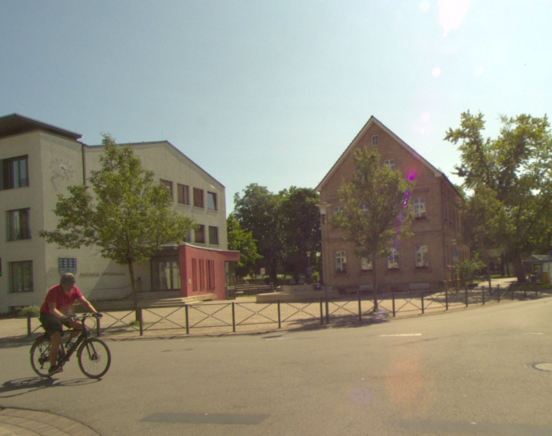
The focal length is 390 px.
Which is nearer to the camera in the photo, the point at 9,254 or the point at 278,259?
the point at 9,254

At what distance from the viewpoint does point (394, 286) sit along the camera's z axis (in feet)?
106

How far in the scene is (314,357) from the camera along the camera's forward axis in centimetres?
823

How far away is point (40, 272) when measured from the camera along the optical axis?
94.1 ft

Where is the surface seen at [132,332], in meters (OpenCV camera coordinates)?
(-5.14, 4.49, 16.83)

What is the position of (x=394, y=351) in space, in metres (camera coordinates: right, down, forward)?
(2.50, 2.82, 7.81)

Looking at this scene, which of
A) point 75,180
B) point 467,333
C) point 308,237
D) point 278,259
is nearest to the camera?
point 467,333

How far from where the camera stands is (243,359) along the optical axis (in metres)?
9.06

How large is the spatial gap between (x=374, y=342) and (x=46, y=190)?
25679 millimetres

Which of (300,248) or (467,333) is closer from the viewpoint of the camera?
(467,333)

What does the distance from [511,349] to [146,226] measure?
46.8 ft

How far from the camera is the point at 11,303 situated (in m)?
30.0

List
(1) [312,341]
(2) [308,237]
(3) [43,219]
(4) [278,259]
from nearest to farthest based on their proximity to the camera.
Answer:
(1) [312,341]
(3) [43,219]
(2) [308,237]
(4) [278,259]

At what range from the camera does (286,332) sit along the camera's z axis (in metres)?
14.0

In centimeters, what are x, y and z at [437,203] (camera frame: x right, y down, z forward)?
(1338, -141, 3083)

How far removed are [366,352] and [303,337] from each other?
14.5 feet

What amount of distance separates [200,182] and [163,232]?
74.1 ft

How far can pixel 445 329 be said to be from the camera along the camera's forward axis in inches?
422

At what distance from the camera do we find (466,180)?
33.6 metres

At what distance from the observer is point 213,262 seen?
119 feet

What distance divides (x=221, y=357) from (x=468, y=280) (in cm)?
3067

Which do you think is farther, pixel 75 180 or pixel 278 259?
pixel 278 259

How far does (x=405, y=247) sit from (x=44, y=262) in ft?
80.1
